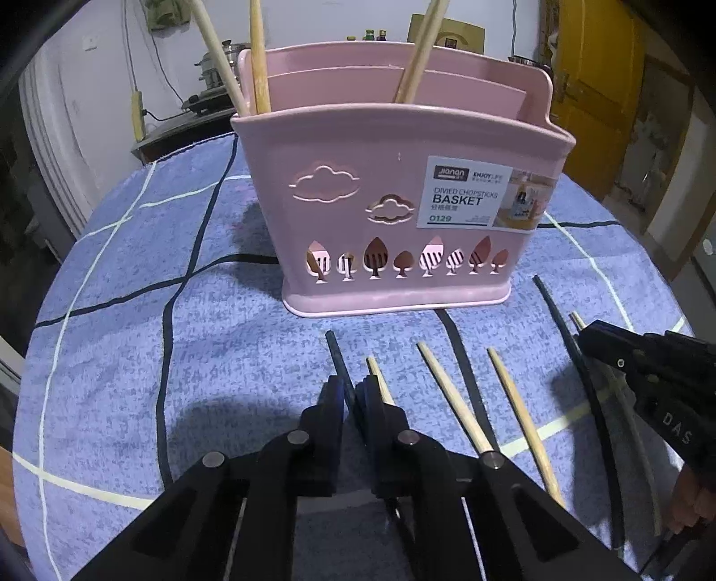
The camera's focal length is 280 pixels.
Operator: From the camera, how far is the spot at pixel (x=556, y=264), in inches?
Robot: 6.9
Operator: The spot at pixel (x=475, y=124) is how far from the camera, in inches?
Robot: 2.8
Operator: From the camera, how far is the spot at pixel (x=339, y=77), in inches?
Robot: 3.5
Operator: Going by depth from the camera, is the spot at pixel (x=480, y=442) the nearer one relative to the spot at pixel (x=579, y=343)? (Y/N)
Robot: Y.
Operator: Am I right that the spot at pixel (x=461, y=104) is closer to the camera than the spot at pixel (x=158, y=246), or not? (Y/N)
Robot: Y.
